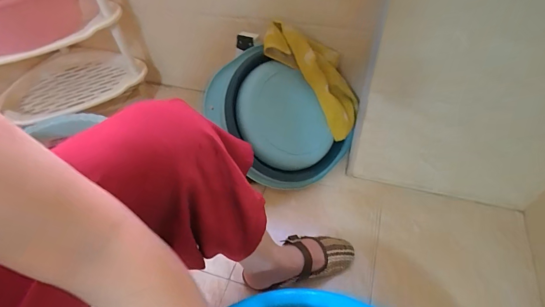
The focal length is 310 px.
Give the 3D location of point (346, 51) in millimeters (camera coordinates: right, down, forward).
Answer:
(212, -292, 884)

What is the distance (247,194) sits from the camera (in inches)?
15.89

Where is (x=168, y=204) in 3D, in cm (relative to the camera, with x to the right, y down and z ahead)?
(-10.6, 5.2, 31.4)

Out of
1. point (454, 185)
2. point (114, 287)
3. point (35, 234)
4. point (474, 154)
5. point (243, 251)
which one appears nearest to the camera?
point (35, 234)

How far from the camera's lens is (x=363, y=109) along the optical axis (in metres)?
0.67

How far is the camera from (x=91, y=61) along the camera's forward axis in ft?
3.55

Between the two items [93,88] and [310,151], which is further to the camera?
[93,88]

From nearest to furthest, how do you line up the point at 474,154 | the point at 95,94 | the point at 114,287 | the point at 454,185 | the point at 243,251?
1. the point at 114,287
2. the point at 243,251
3. the point at 474,154
4. the point at 454,185
5. the point at 95,94

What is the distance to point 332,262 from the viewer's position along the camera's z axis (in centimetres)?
65.9

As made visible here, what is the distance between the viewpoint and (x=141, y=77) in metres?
1.02

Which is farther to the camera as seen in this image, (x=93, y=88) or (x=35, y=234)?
(x=93, y=88)

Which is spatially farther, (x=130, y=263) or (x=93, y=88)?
(x=93, y=88)

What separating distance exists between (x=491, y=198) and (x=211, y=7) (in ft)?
2.85

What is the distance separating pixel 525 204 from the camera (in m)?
0.71

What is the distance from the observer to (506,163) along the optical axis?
0.66m

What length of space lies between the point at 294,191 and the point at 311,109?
217 millimetres

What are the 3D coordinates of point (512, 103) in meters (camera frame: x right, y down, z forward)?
(0.431, -0.089, 0.555)

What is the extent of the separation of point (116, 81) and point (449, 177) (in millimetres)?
1033

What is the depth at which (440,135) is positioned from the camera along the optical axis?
2.162 ft

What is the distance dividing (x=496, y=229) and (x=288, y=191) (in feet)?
1.57

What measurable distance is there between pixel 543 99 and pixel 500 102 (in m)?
0.06

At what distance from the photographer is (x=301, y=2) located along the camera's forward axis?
2.446 feet

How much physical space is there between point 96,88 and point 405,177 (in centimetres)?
100.5
